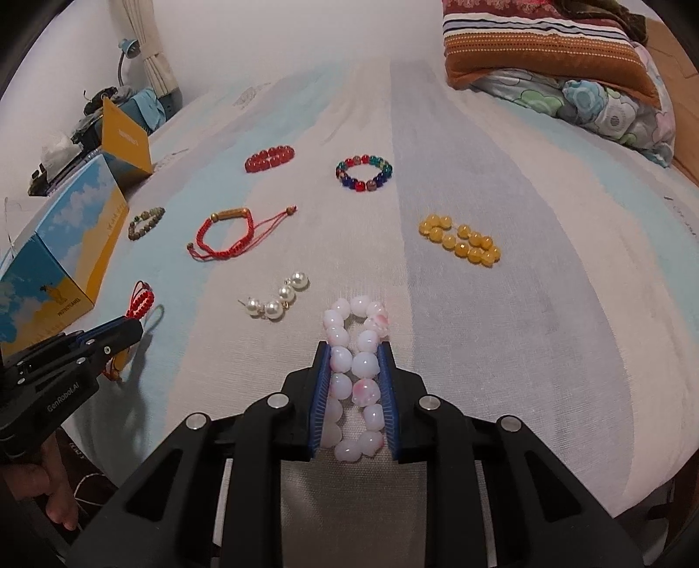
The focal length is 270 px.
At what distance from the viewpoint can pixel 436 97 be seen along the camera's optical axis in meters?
0.53

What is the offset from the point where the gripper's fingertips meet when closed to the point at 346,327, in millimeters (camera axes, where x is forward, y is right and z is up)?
(14, -6, 13)

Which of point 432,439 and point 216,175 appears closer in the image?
point 432,439

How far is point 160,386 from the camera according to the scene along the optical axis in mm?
134

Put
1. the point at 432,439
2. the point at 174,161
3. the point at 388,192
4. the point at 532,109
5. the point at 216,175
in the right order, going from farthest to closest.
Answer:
the point at 532,109
the point at 174,161
the point at 216,175
the point at 388,192
the point at 432,439

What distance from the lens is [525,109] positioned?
499mm

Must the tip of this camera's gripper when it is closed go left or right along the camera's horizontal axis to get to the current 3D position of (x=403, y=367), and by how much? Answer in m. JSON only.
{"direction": "right", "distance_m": 0.023}

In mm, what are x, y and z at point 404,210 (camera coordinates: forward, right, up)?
(210, 39, 60)

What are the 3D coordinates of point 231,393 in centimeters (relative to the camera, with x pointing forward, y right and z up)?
(13.0, -7.0, -6.1)

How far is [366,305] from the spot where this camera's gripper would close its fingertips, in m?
0.03

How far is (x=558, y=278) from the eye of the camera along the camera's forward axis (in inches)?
6.02

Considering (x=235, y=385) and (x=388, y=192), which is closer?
(x=235, y=385)

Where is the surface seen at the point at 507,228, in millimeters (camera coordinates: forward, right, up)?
(188, 121, 45)

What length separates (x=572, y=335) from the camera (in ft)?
0.41

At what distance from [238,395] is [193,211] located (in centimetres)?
22.9

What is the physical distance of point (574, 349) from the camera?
4.76 inches

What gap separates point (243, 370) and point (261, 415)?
0.08m

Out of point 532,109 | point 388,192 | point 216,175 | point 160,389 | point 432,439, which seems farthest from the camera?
point 532,109

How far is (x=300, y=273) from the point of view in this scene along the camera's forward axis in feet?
0.56

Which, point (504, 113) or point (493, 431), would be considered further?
point (504, 113)

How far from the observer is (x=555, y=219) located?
191mm

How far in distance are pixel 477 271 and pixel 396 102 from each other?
508mm

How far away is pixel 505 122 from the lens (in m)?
0.39

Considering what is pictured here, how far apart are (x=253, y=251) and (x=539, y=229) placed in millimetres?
234

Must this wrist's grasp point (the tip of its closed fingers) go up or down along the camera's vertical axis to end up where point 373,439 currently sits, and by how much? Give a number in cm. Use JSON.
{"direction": "down", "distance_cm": 3.1}

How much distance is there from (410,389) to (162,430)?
150mm

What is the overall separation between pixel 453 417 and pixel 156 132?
49.35 inches
